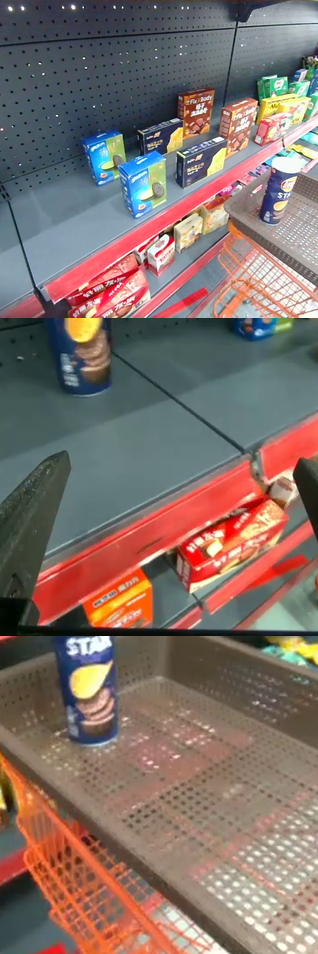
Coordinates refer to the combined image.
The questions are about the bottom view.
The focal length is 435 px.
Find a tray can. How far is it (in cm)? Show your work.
Location: (87, 678)
Edges: (59, 679), (115, 676)
Size in the image = √((115 - 59)² + (679 - 676)²) = 56 px
Real size ≈ 6.3 cm
Depth = focal length · real size / size in the image = 435 · 6.3 / 56 = 48.9 cm
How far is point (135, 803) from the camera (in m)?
0.466
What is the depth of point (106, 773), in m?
0.501
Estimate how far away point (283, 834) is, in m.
0.437
